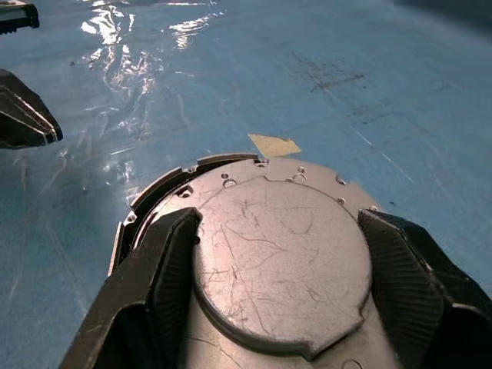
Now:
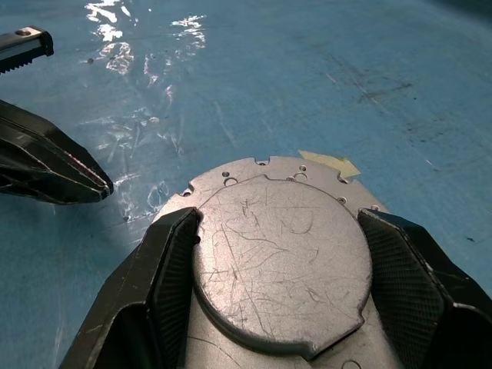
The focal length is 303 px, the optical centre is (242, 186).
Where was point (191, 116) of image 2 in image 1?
[155, 107]
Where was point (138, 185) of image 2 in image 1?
[101, 165]
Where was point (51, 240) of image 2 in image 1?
[18, 210]
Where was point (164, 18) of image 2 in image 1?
[145, 26]
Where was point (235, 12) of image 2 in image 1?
[210, 19]
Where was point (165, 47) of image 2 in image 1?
[142, 50]
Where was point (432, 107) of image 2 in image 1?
[379, 94]
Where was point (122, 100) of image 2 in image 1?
[96, 96]
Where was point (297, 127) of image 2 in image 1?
[250, 114]
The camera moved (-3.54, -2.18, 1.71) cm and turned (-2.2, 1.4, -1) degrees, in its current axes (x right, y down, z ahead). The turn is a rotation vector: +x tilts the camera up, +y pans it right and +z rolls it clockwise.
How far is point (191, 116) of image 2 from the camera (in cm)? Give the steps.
In image 1: (155, 107)
Lens distortion: small
With the camera's turn undone = (155, 107) rotated by (2.2, -1.4, 1) degrees = (147, 92)
Shift in x = 147 - 191 = -44 px
Pixels from centre = 147 - 242 = -95 px
Depth = (focal length * move right - pixels from centre * move ahead) / shift = (303 * (-3.54) - (-95) * 1.71) / (-44) = (-1072.62 - (-162.45)) / (-44) = -910.17 / (-44) = 20.7 cm
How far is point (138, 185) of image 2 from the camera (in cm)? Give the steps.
In image 1: (101, 165)
Lens distortion: small
With the camera's turn undone = (101, 165) rotated by (2.2, -1.4, 1) degrees = (92, 150)
Shift in x = 92 - 138 = -46 px
Pixels from centre = 92 - 242 = -150 px
Depth = (focal length * move right - pixels from centre * move ahead) / shift = (303 * (-3.54) - (-150) * 1.71) / (-46) = (-1072.62 - (-256.5)) / (-46) = -816.12 / (-46) = 17.7 cm
